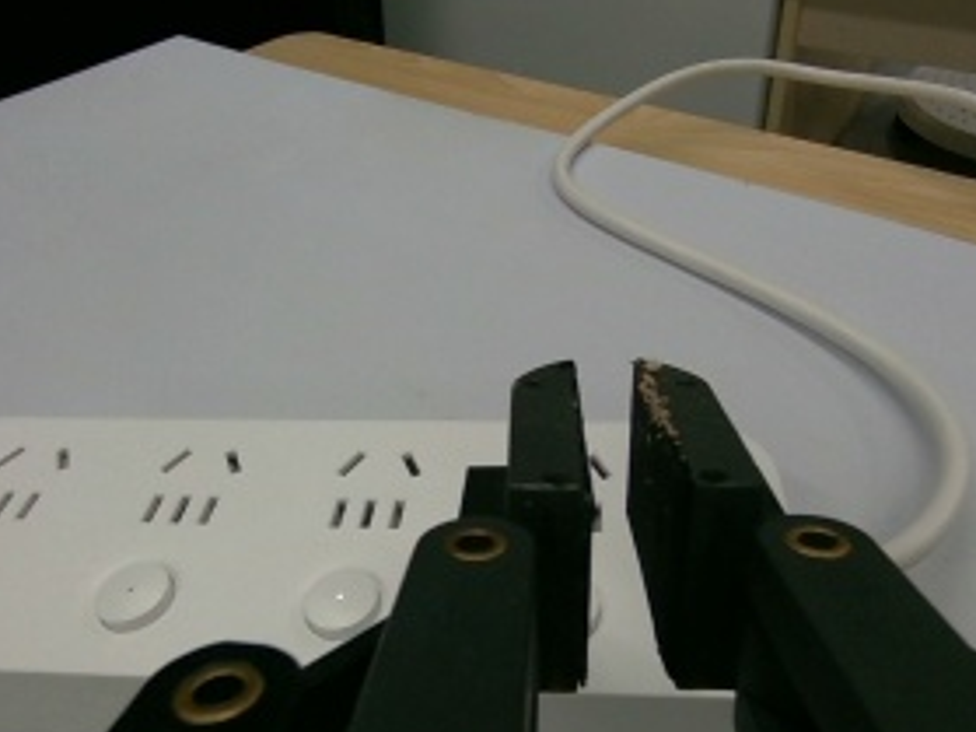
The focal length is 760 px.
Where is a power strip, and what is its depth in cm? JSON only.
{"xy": [71, 548], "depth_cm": 15.7}
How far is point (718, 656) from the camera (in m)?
0.078
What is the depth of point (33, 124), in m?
0.442
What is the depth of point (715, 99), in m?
1.366
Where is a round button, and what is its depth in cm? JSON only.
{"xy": [344, 597], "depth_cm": 14.4}
